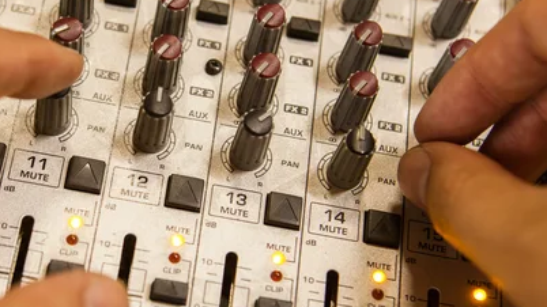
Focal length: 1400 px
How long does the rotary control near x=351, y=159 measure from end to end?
0.6 inches

